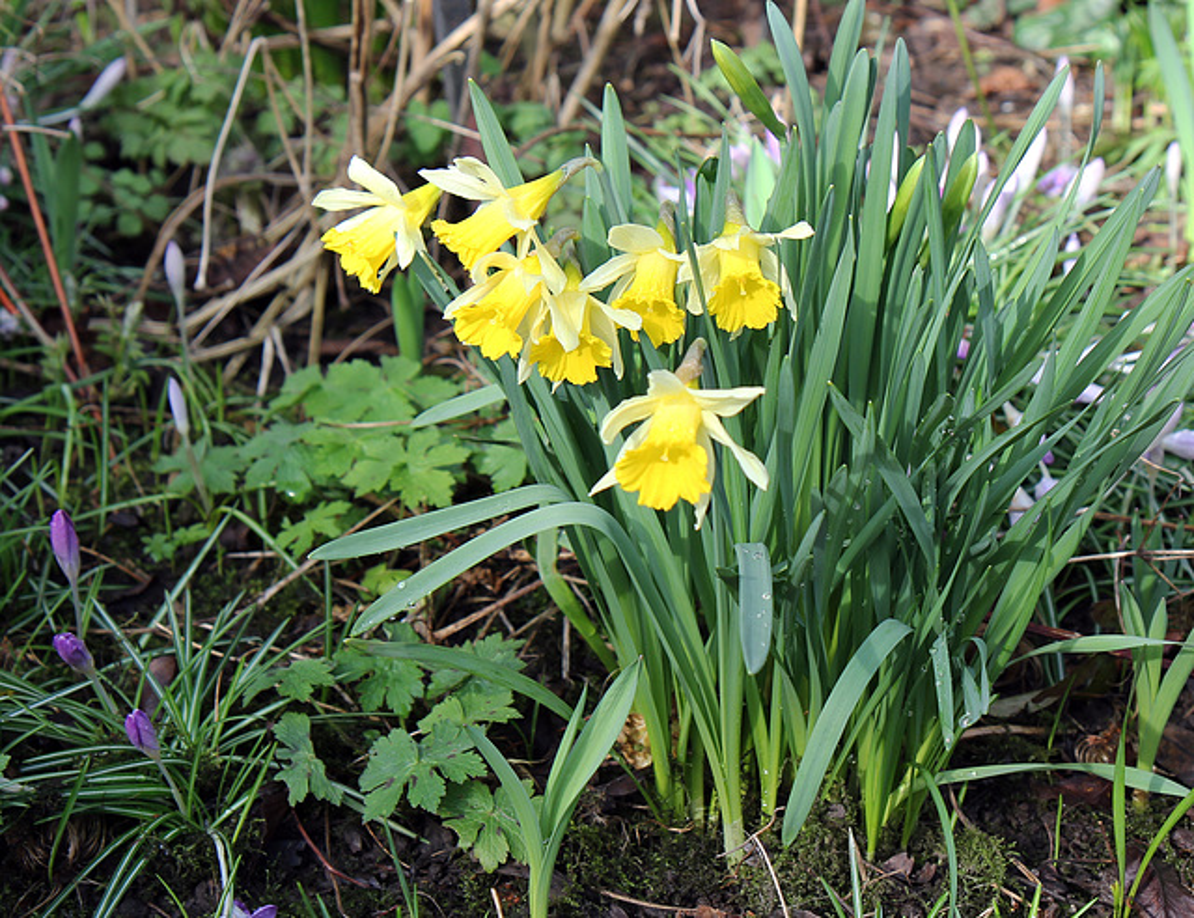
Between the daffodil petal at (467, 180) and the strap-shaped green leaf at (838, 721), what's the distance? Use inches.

The distance is about 9.3 in.

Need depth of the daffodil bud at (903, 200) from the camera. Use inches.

About 22.7 in from the camera.

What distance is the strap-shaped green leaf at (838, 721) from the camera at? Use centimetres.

Approximately 55.6 cm.

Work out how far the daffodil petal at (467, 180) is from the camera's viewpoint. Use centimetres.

Depth: 52.8 cm.

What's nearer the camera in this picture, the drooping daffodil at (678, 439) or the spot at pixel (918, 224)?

The drooping daffodil at (678, 439) is closer to the camera.

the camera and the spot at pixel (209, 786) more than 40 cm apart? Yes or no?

yes

